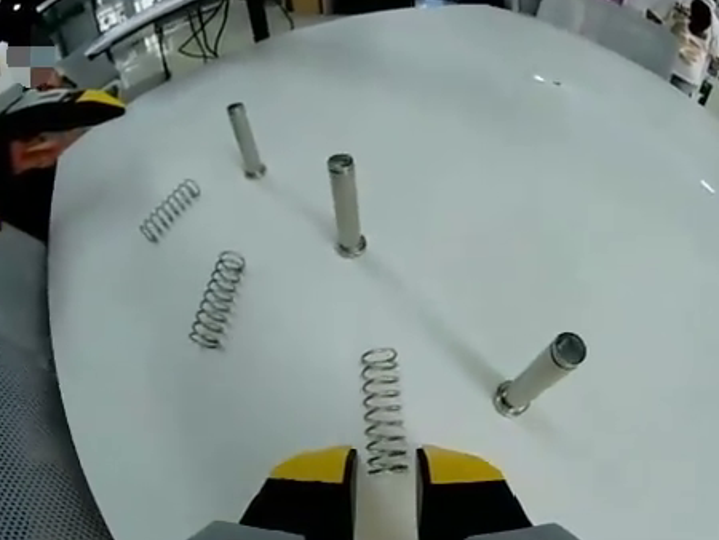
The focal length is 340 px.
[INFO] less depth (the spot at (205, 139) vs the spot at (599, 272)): spot at (599, 272)
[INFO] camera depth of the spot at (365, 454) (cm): 12.1
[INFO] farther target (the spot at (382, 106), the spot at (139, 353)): spot at (382, 106)
